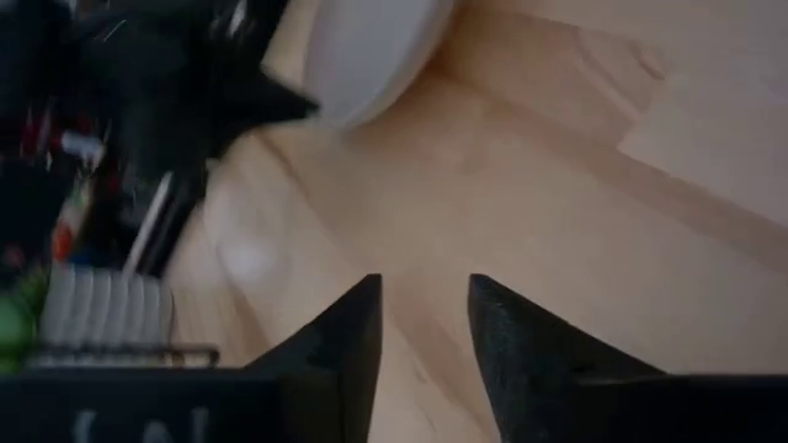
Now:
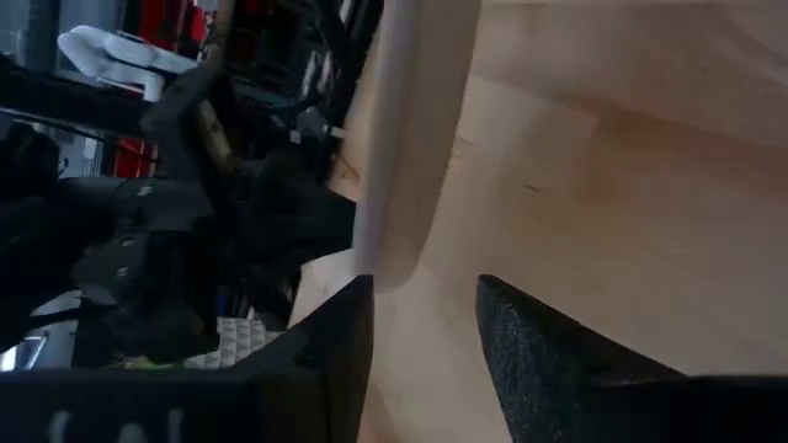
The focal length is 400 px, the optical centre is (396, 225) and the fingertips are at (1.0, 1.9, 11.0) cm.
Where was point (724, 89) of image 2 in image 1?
[576, 95]
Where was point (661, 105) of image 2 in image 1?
[533, 100]
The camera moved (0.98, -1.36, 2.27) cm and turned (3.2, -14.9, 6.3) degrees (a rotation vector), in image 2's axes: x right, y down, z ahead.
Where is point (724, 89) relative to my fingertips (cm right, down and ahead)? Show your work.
Match in image 1: (576, 95)
Lens distortion: small, but the point shifts too little to triangulate reliably
Estimated depth ≈ 14.5 cm
Right of the camera ≈ 12.1 cm
Down from the camera ≈ -5.0 cm
Offset = (right, down, depth) − fingertips = (12.1, -5.0, 14.5) − (1.0, 1.9, 11.0) = (11.1, -6.9, 3.5) cm
Between the fingers? no
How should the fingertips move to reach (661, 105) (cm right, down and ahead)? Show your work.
Match in image 1: (533, 100)
Lens distortion: small, but the point shifts too little to triangulate reliably
Estimated depth ≈ 16.3 cm
Right of the camera = (x − centre x) × depth / focal length = (661 − 396) × 16.3 / 400 = 10.8 cm
Down from the camera = (y − centre y) × depth / focal length = (105 − 225) × 16.3 / 400 = -4.9 cm
Offset = (right, down, depth) − fingertips = (10.8, -4.9, 16.3) − (1.0, 1.9, 11.0) = (9.8, -6.8, 5.3) cm
Between the fingers? no
